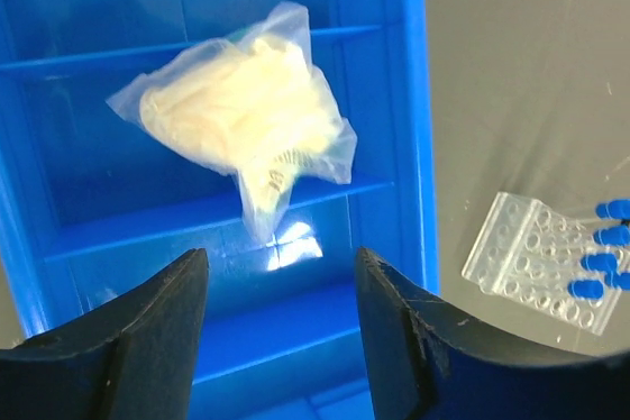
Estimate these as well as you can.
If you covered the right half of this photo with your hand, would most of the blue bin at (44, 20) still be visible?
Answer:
yes
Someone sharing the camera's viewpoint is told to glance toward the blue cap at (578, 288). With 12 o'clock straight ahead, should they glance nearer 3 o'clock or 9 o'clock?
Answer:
3 o'clock
